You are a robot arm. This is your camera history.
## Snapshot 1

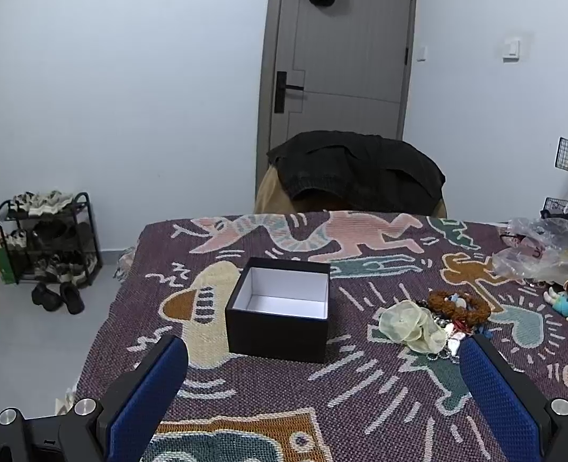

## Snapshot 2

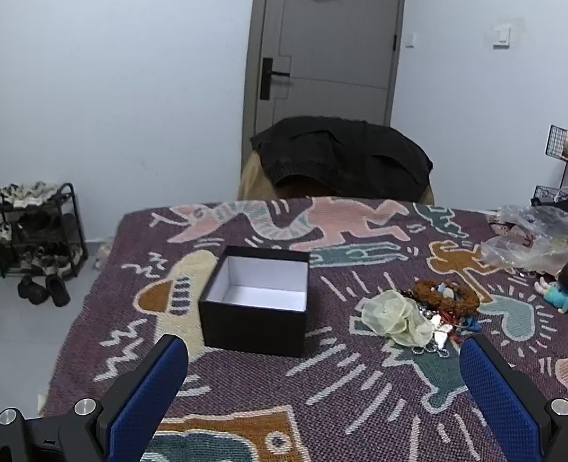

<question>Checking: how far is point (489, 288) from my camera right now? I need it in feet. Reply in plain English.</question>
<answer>1.4 feet, roughly.</answer>
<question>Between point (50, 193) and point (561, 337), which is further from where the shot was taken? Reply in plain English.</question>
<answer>Point (50, 193).</answer>
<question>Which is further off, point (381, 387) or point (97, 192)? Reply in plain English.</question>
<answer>Point (97, 192) is the farther one.</answer>
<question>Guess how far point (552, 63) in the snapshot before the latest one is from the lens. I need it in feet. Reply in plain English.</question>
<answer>About 2.5 feet.</answer>
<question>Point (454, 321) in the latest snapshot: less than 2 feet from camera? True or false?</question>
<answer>True</answer>
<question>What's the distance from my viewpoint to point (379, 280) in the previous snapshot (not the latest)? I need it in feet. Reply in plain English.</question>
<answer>About 1.6 feet.</answer>
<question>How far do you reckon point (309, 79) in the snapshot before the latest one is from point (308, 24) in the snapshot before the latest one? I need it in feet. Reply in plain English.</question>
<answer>~1.1 feet</answer>
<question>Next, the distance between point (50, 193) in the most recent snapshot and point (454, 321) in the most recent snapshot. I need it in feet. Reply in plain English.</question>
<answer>~6.3 feet</answer>
